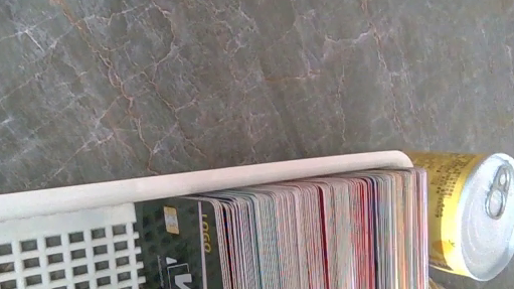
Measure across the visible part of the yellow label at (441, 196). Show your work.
Real span ≈ 6.8 cm
Edge pixels: (434, 266), (446, 153)
Span in pixels = √((446 - 434)² + (266 - 153)²) = 114 px
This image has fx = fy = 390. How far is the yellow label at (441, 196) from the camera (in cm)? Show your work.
Depth = focal length · real span / span in pixels = 390 · 6.8 / 114 = 23.3 cm
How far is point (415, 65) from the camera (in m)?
0.27
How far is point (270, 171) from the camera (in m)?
0.17
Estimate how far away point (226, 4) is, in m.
0.20
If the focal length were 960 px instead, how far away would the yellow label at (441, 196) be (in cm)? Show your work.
Depth = focal length · real span / span in pixels = 960 · 6.8 / 114 = 57.3 cm
